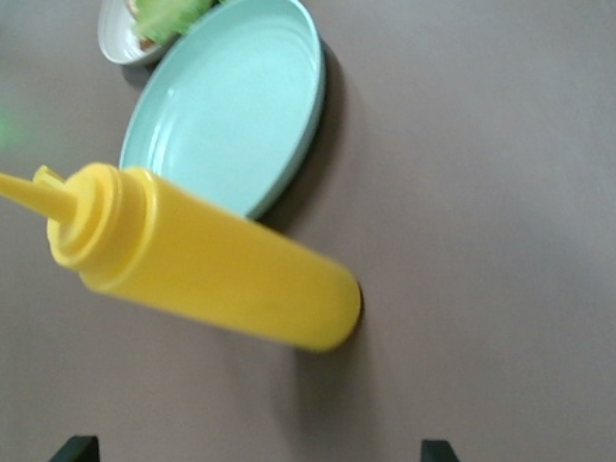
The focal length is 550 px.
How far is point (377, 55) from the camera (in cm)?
33.4
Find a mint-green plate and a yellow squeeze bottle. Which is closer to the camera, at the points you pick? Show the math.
Mint-green plate: at (224, 120), depth ≈ 40.8 cm
Yellow squeeze bottle: at (144, 242), depth ≈ 18.2 cm
Comparison: 18.2 < 40.8
Closer to the camera: yellow squeeze bottle
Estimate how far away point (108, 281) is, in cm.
18.6
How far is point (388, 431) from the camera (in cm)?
25.3
